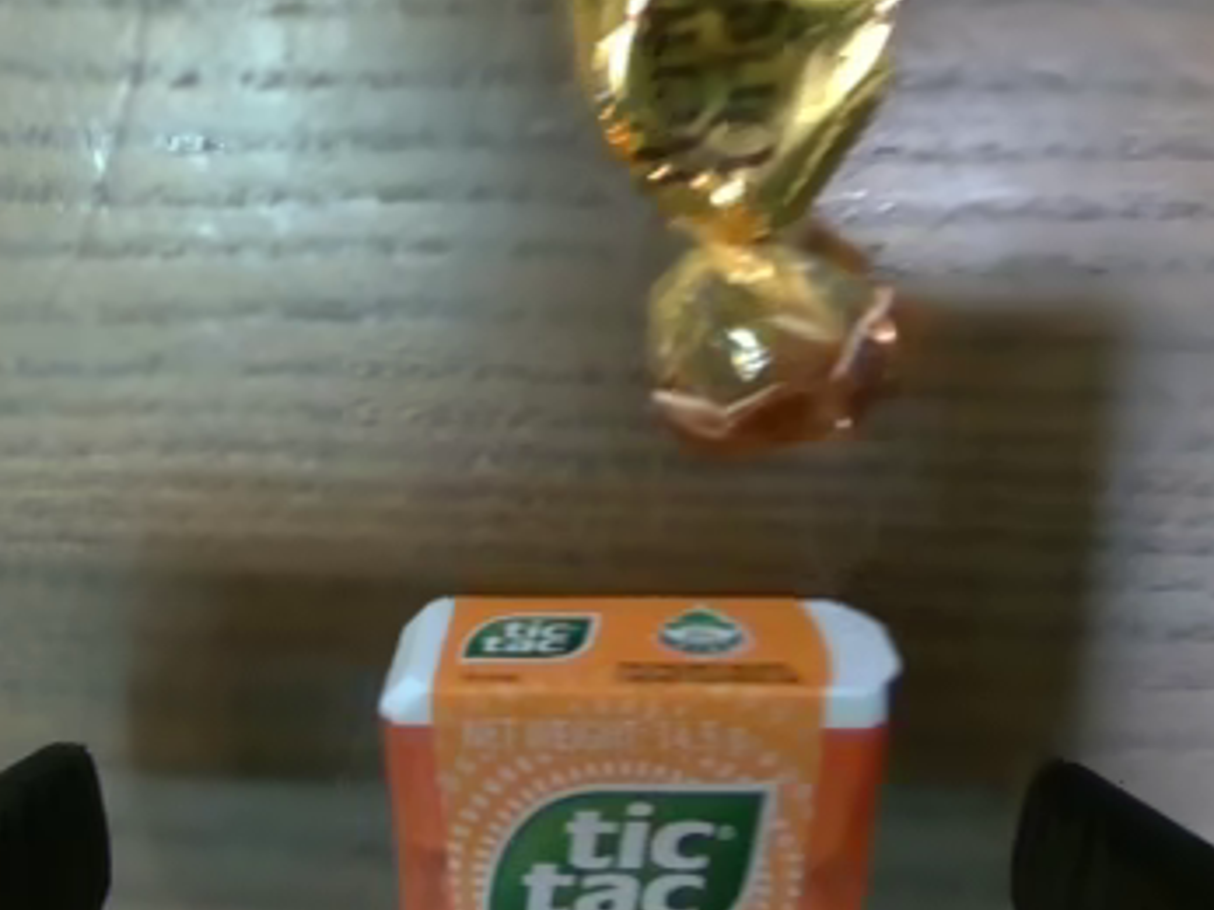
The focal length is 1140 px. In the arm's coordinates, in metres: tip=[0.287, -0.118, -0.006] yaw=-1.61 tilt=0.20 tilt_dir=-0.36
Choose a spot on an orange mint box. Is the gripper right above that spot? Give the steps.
Orange mint box: pixel (634, 820)
Spot straight below the gripper: (538, 828)
Offset right in the picture ≈ 0.008 m
Offset up in the picture ≈ 0.008 m
Picture right, in the arm's axes = (cos(yaw), sin(yaw)) = (cos(-1.61), sin(-1.61)) = (-0.039, -0.999)
Picture up, in the arm's axes = (-sin(yaw), cos(yaw)) = (0.999, -0.039)
Move = offset right * picture right + offset up * picture up = 0.008 * (-0.039, -0.999) + 0.008 * (0.999, -0.039) = (0.008, -0.008) m
New position = tip + move = (0.287, -0.118) + (0.008, -0.008) = (0.295, -0.126) m
Distance to move = sqrt(0.008^2 + (-0.008)^2) = 0.011 m
Lined up (within 0.02 m)? 0.011 < 0.02, so yes
